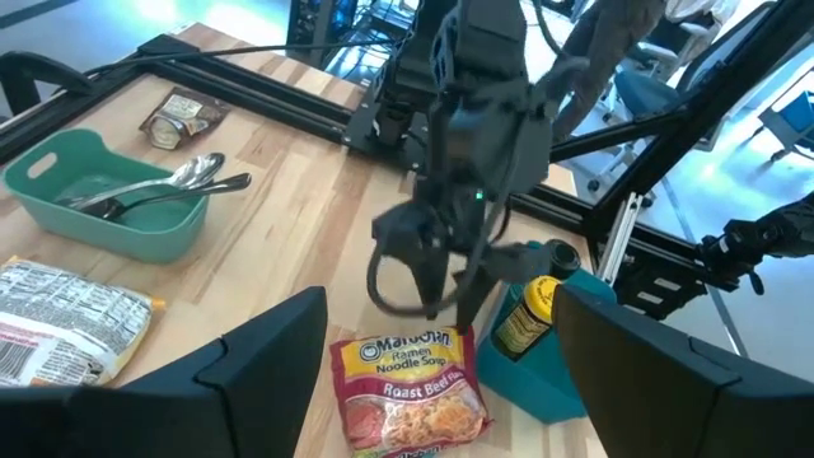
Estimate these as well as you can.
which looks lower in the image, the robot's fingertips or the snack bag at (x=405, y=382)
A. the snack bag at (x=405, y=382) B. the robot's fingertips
A.
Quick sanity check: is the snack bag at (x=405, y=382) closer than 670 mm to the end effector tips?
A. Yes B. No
A.
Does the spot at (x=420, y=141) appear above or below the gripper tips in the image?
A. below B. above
B.
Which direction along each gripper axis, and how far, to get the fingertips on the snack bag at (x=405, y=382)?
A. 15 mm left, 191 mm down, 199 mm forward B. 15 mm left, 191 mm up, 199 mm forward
A.
